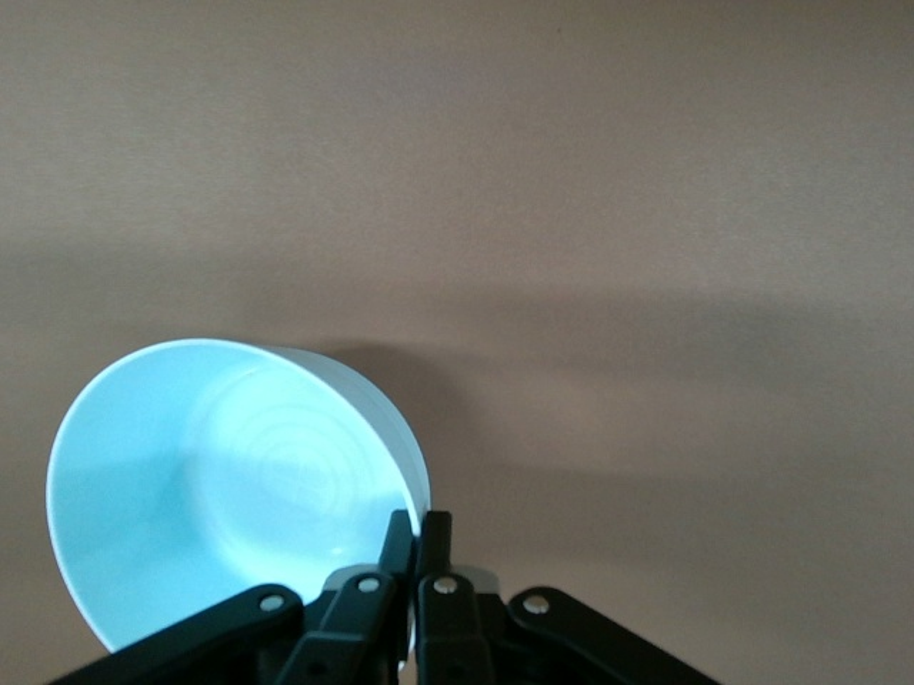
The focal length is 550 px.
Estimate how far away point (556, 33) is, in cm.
19.2
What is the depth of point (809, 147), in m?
0.20
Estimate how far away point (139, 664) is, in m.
0.09
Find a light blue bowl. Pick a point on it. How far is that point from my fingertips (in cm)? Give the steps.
Where the fingertips would meet: at (424, 545), depth ≈ 16.4 cm
Light blue bowl: at (220, 467), depth ≈ 19.8 cm
Forward = object depth − fingertip depth = 19.8 − 16.4 = 3.4 cm
Right of the fingertips ≈ -7.6 cm
Down from the fingertips ≈ -1.6 cm
Total distance = √(forward² + right² + down²) = √(3.4² + (-7.6)² + (-1.6)²) = 8.5 cm
